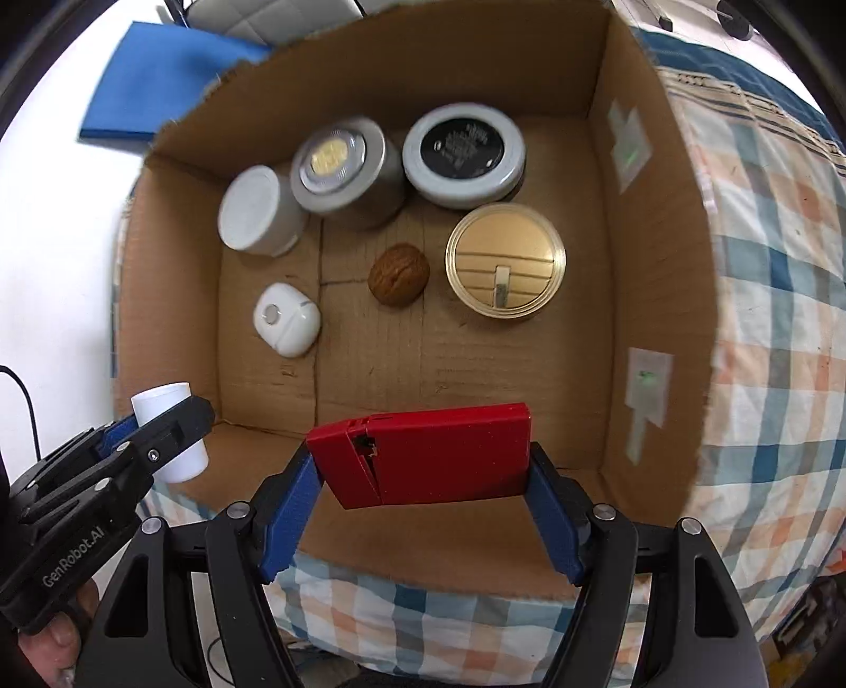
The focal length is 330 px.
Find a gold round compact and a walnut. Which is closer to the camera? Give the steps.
Gold round compact: pixel (506, 259), depth ~ 15.9 cm
Walnut: pixel (397, 278), depth ~ 19.1 cm
Comparison: 15.9 < 19.1
Answer: gold round compact
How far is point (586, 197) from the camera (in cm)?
16.6
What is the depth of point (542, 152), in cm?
17.1
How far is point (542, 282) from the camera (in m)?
0.155
